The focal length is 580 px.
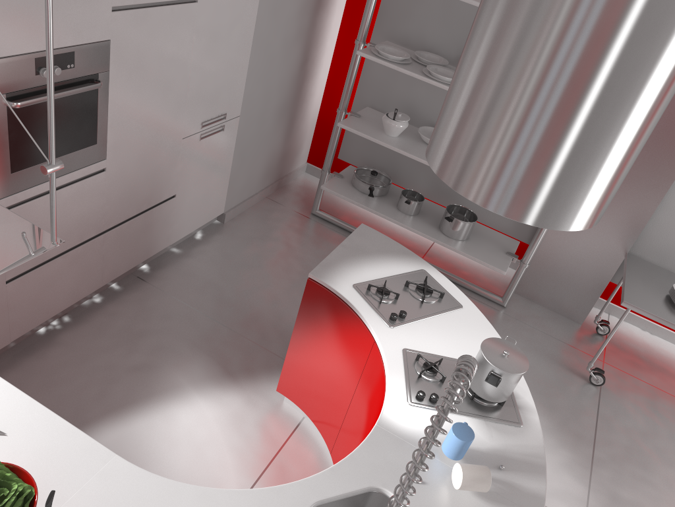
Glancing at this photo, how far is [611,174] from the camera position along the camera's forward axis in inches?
69.0

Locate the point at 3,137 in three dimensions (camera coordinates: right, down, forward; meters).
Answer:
(-1.33, -0.46, 2.32)

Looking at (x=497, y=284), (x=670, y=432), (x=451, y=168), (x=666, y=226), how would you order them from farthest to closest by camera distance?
(x=497, y=284) > (x=666, y=226) > (x=670, y=432) > (x=451, y=168)

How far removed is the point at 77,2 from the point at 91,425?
73.1 inches

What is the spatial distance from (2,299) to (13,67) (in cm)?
109

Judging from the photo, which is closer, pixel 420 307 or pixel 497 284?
pixel 420 307

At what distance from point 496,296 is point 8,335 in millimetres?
3200

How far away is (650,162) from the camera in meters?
3.80

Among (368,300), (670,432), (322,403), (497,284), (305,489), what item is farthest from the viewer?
(497,284)

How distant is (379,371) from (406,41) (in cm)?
277

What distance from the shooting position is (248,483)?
2697 millimetres

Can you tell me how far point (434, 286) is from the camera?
2792mm

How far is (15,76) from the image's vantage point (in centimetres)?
225

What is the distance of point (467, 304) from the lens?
2755 millimetres

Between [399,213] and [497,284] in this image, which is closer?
[399,213]

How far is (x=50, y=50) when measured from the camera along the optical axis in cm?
100

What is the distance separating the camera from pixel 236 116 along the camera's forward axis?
3.87 m

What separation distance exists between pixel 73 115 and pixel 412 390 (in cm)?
189

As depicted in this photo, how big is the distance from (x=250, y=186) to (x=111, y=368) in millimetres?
1935

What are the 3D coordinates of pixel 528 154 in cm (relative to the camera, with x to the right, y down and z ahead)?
(55, -29, 170)

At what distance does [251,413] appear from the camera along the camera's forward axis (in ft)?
9.92

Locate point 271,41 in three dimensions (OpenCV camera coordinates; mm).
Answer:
(-432, -1397, 3853)

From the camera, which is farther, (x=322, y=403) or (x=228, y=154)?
(x=228, y=154)
